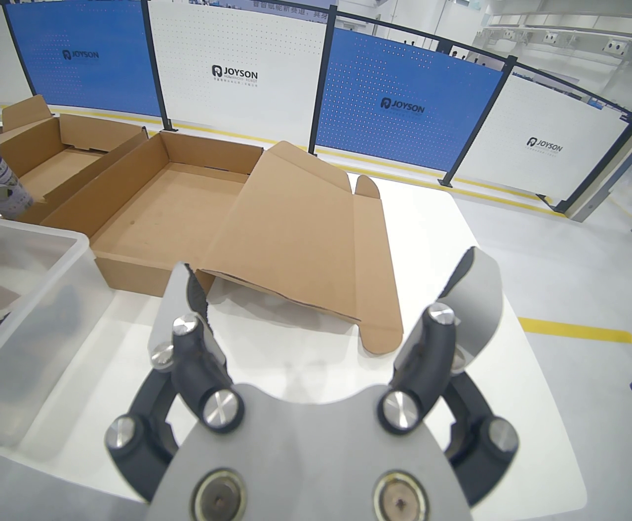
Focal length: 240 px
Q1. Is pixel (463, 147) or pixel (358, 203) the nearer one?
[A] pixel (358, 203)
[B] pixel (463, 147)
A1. [A]

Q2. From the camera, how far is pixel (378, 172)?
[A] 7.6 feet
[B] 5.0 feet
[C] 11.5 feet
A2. [A]

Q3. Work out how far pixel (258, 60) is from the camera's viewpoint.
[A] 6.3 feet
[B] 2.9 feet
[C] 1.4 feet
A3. [A]

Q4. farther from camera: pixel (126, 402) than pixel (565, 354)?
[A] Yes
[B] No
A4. [B]

